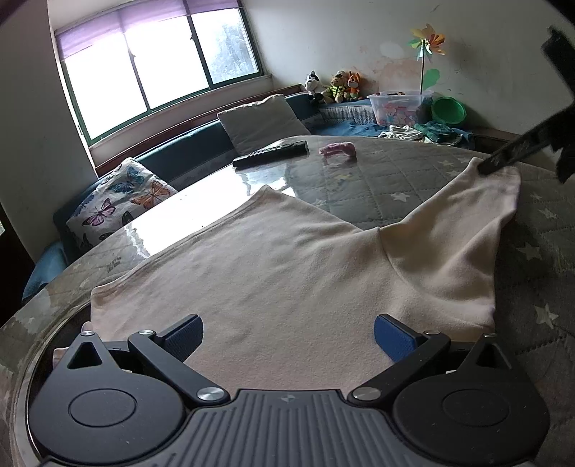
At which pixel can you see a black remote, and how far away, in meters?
(271,153), 0.535 meters

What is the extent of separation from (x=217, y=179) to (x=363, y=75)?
6.502ft

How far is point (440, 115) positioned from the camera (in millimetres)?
1394

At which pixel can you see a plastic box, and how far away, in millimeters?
[399, 107], 1499 millimeters

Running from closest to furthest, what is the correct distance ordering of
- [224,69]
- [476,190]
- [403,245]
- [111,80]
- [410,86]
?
[403,245] < [476,190] < [410,86] < [111,80] < [224,69]

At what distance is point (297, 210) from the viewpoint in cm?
30.0

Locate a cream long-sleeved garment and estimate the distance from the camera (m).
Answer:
[270, 272], 0.227 m

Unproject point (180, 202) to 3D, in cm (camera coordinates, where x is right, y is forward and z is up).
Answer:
(-21.1, 48.0, 9.7)

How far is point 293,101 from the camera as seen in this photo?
6.626ft

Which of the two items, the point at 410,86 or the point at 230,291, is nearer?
the point at 230,291

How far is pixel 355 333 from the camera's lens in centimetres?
15.4

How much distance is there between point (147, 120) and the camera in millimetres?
2011

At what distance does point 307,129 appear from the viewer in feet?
6.869

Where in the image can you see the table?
[395, 179]

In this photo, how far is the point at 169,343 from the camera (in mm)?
99

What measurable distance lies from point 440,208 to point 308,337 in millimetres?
165

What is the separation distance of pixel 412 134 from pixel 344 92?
0.949 meters

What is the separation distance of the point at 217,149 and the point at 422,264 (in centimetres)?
190.9

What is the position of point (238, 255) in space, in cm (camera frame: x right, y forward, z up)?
(-5.1, 26.3, -0.2)

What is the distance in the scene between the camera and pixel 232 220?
1.088 feet

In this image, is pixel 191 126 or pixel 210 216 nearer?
pixel 210 216
